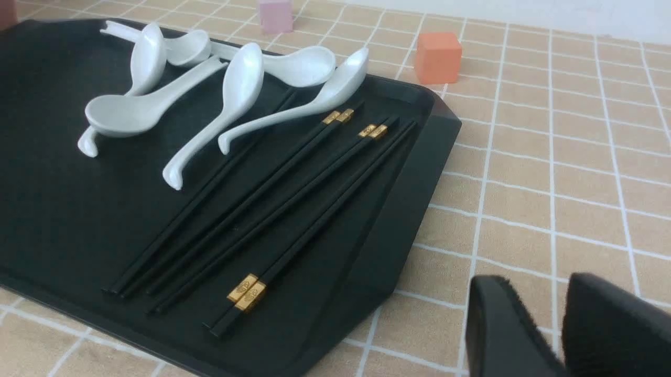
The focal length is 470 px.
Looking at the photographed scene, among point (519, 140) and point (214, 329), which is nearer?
point (214, 329)

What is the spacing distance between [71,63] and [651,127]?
1.796 ft

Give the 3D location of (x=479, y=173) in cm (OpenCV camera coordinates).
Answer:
(10.3, -1.9, 36.6)

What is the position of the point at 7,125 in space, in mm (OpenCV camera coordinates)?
(-280, -59, 394)

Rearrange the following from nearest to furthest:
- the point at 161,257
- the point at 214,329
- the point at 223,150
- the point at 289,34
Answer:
the point at 214,329 → the point at 161,257 → the point at 223,150 → the point at 289,34

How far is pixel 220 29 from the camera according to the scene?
54.5cm

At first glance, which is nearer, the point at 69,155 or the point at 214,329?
the point at 214,329

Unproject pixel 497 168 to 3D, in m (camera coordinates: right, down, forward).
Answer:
(0.118, -0.022, 0.369)

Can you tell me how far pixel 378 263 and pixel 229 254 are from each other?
0.10 metres

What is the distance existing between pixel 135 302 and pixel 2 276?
3.20 inches

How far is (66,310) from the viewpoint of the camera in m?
0.26

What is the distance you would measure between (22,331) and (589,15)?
614 millimetres

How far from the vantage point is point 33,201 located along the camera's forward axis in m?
0.33

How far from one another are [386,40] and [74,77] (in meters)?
0.32

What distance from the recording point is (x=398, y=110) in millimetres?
422

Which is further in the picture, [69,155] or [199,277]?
[69,155]

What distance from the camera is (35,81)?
0.45m

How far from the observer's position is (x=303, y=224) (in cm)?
31.3

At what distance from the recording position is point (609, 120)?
426 mm

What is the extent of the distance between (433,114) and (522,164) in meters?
0.08

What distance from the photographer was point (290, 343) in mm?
253

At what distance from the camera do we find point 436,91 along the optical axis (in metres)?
0.46

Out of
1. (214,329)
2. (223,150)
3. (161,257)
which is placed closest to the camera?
(214,329)
